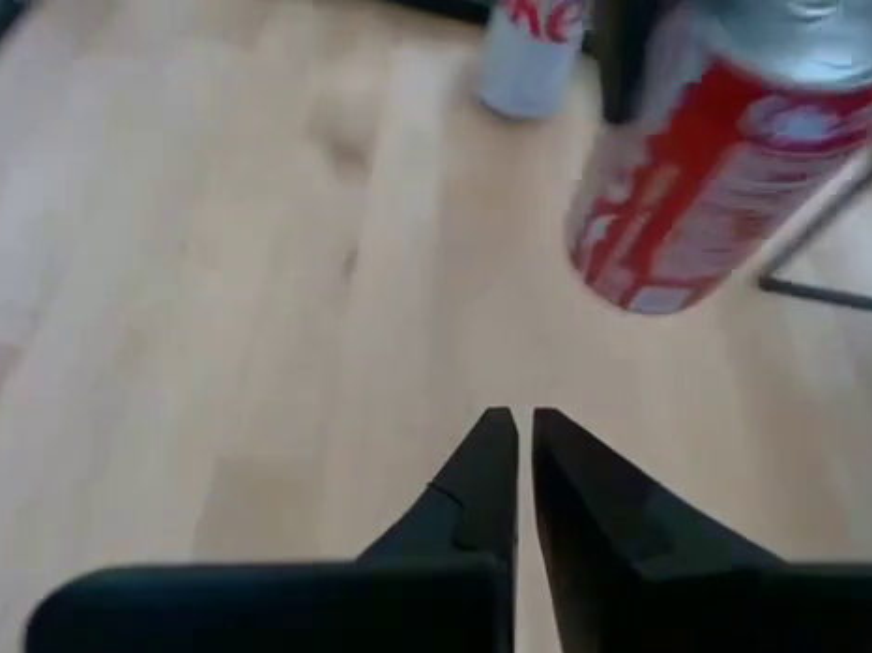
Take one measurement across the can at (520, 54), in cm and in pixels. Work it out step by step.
Physical size ~ 6.5 cm
Edges: (483, 48), (576, 64)
Size in the image = sqrt((576 - 483)**2 + (64 - 48)**2) = 94 px
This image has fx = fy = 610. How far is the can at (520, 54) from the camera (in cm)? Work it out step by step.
Depth = focal length * physical size / size in the image = 610 * 6.5 / 94 = 42.2 cm
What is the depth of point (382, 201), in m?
0.381
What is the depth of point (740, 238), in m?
0.155
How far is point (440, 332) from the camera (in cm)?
33.5
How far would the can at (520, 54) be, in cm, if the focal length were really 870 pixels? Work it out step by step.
Depth = focal length * physical size / size in the image = 870 * 6.5 / 94 = 60.2 cm
